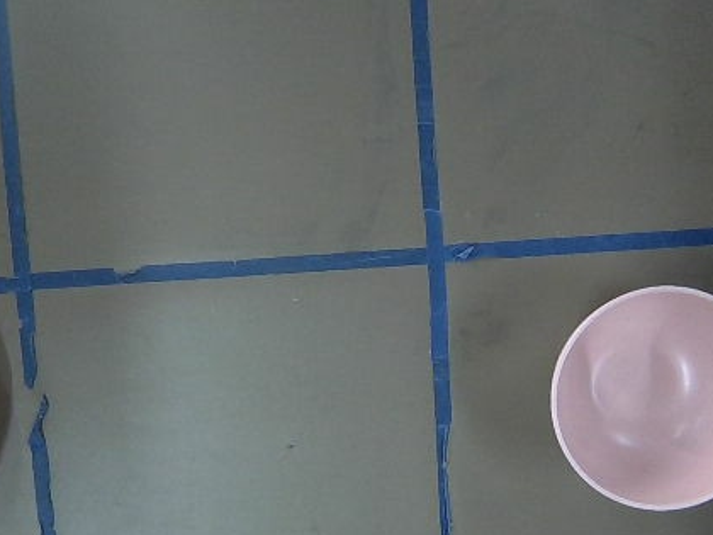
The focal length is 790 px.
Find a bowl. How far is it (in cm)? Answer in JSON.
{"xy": [664, 376], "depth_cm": 46.2}
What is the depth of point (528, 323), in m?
0.465
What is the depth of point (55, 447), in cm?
46.9
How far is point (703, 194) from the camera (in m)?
0.458
